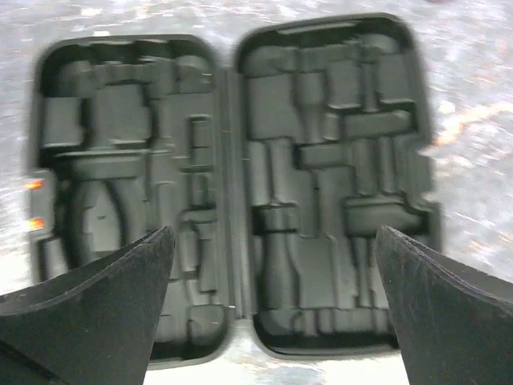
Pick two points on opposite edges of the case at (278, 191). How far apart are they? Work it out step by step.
Physical span ~ 30.2 cm
Opposite edges: (30, 213), (430, 179)
Apparent span = sqrt((430 - 30)**2 + (213 - 179)**2) = 401 px
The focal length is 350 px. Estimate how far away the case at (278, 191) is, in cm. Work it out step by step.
Depth = focal length * physical span / apparent span = 350 * 30.2 / 401 = 26.4 cm
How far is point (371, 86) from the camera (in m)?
0.273
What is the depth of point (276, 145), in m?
0.282
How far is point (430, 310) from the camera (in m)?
0.096
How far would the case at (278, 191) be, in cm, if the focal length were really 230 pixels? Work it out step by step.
Depth = focal length * physical span / apparent span = 230 * 30.2 / 401 = 17.3 cm
